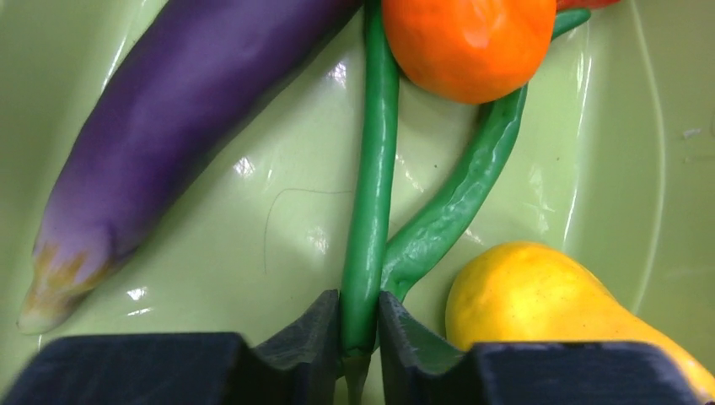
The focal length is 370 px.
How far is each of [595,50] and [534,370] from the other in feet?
0.784

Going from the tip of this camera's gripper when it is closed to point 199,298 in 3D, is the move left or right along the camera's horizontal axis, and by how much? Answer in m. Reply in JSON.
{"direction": "left", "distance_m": 0.066}

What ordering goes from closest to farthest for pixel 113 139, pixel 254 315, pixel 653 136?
1. pixel 113 139
2. pixel 254 315
3. pixel 653 136

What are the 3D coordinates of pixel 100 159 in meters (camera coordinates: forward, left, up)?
(0.118, 0.085, 0.015)

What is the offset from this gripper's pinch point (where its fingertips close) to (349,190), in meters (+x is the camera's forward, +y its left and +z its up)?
(0.023, 0.004, 0.044)

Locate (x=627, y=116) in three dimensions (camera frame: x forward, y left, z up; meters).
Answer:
(0.193, -0.141, 0.048)

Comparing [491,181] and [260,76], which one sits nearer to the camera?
[260,76]

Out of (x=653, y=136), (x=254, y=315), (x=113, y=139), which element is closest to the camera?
(x=113, y=139)

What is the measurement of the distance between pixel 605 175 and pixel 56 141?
250 mm

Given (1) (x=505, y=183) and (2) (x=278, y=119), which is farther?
(1) (x=505, y=183)

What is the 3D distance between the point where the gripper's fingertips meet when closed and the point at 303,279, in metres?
0.029

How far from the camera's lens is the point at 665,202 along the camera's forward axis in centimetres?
17.0

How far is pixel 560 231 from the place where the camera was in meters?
0.199

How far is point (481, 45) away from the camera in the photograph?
123 mm

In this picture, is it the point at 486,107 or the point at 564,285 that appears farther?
the point at 486,107

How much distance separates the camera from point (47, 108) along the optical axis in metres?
0.125

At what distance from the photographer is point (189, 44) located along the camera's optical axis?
0.395ft

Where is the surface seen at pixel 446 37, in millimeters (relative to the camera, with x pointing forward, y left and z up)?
(123, -28, 57)

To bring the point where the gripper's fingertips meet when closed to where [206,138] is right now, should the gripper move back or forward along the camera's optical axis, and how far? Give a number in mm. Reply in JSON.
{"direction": "back", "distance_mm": 19}

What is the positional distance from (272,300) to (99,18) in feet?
0.418

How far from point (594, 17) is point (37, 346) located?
0.310 m

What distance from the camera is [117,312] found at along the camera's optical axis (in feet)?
0.466

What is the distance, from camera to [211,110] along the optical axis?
0.125 meters

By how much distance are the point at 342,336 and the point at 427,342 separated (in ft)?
0.160

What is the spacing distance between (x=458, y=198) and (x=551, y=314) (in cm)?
5.6

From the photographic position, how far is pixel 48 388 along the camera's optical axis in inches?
1.18

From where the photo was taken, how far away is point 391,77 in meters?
0.148
